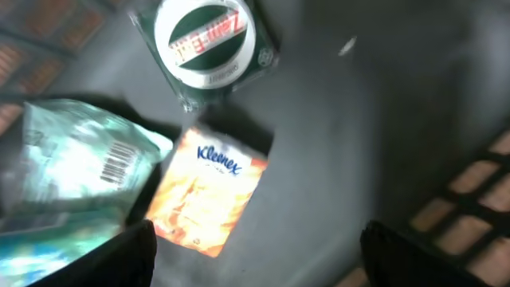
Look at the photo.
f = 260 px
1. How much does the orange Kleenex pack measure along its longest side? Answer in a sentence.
The longest side of the orange Kleenex pack is approximately 7.6cm.
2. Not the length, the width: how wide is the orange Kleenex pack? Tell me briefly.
The orange Kleenex pack is roughly 5.2cm across.
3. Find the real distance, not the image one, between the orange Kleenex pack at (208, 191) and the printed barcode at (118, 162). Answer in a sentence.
The straight-line distance between the orange Kleenex pack and the printed barcode is 5.6cm.
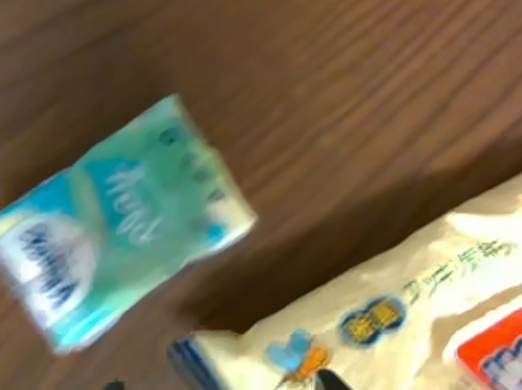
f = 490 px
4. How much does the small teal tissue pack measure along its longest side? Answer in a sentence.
The longest side of the small teal tissue pack is approximately 7.6cm.
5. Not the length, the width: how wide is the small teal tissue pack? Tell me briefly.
The small teal tissue pack is roughly 4.6cm across.
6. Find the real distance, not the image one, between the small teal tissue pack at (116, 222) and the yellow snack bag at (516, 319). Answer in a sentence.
The straight-line distance between the small teal tissue pack and the yellow snack bag is 12.8cm.
